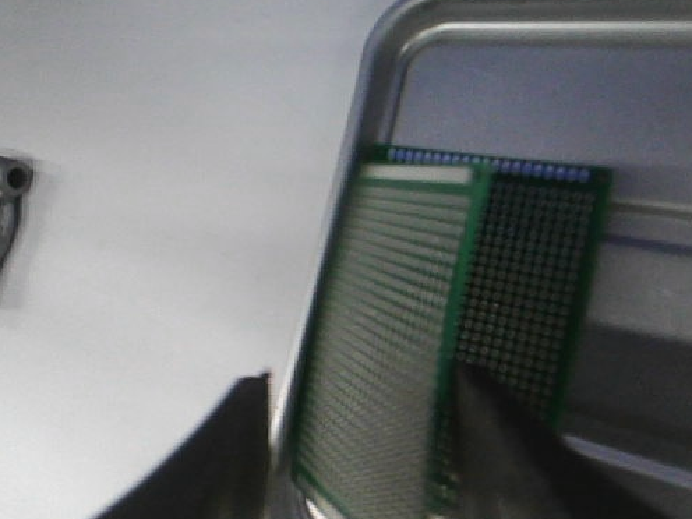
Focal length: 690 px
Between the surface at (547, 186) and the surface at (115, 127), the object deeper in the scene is the surface at (115, 127).
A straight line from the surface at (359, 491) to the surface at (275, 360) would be 0.057 m long.
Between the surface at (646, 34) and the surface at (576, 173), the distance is 0.035 m.
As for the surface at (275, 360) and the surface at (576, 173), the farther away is the surface at (275, 360).
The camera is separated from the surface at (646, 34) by 0.155 m.
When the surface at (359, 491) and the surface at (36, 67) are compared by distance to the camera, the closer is the surface at (359, 491).
